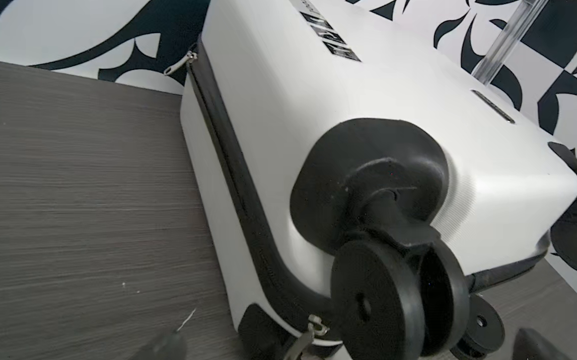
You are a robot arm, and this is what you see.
Query: i need the depth for the black zipper track near [225, 161]
In cm, please. Number only.
Result: 29.9
Query: If you measured straight from point [229, 20] to the black zipper track near [225, 161] with a ruler, what would you get (cm)? Number only.
Result: 12.7
Query: Which is the more distant of point [151, 324] and point [133, 71]?
Result: point [133, 71]
Query: distance camera point [437, 263]
In cm, please. Number only.
Result: 15.3
Query: Please identify which of point [109, 172] and point [10, 18] is nearest the camera.
Result: point [109, 172]
